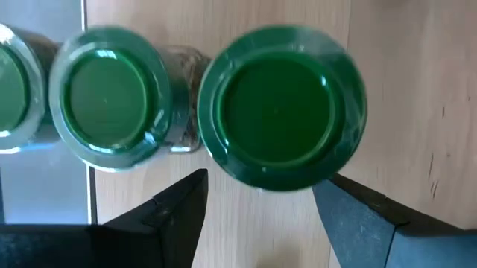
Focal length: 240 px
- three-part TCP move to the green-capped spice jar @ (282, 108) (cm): 0 right, 4 up, 4 back
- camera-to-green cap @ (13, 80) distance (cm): 8
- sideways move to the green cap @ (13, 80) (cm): 8 left
